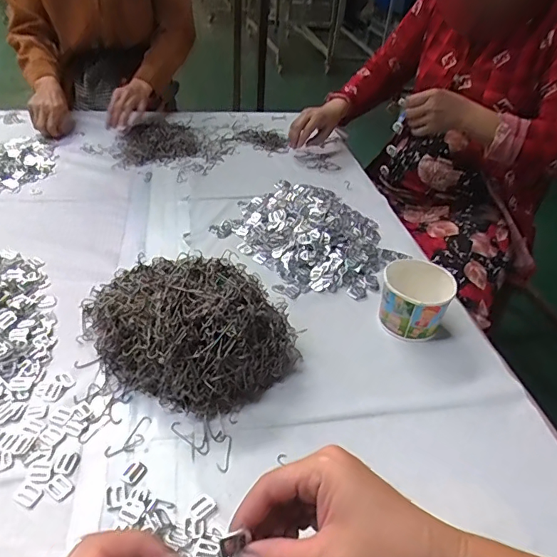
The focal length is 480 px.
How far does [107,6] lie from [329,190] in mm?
724

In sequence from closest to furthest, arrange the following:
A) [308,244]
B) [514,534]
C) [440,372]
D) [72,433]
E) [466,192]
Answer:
[514,534]
[72,433]
[440,372]
[308,244]
[466,192]

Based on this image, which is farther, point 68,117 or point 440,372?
point 68,117

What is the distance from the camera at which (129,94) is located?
1048 millimetres

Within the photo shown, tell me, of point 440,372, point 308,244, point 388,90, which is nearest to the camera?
point 440,372

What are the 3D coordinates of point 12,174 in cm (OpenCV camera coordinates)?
(-49.2, -19.2, 88.5)

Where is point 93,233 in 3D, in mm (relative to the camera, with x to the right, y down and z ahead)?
(-302, -74, 783)

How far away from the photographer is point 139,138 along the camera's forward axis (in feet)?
3.419

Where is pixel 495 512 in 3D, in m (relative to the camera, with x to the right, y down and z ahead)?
(0.209, 0.226, 0.462)

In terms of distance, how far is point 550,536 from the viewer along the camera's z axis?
0.442 m

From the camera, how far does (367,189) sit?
973mm

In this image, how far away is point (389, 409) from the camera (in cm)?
54.7

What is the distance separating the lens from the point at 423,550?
0.251m

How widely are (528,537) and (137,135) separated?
99.2 centimetres

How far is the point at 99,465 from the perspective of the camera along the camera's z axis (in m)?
0.468

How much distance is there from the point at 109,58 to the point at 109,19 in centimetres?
9.2

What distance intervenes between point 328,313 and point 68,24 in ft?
3.237

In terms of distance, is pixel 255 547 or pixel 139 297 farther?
pixel 139 297

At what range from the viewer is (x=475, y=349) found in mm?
618

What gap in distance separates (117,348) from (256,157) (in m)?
0.636

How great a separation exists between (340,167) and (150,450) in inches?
29.29

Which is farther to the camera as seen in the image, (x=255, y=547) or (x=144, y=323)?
(x=144, y=323)

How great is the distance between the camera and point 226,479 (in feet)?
1.524
